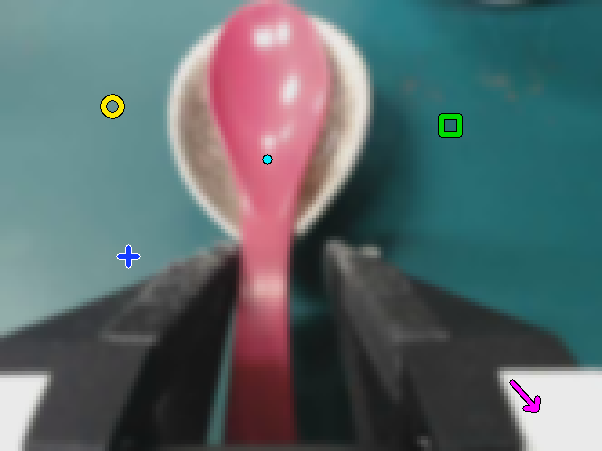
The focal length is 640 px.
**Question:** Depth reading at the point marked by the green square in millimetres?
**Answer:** It's about 221 mm away.

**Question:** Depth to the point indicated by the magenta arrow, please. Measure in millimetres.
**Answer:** The depth is 77 mm.

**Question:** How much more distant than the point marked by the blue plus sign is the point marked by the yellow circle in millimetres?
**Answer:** The point marked by the yellow circle is 35 mm farther back.

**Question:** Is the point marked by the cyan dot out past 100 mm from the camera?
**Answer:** Yes.

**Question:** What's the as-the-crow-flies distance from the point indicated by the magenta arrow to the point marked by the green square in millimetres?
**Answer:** Estimated: 157 mm.

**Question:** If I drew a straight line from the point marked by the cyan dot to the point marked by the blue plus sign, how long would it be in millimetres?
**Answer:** About 55 mm.

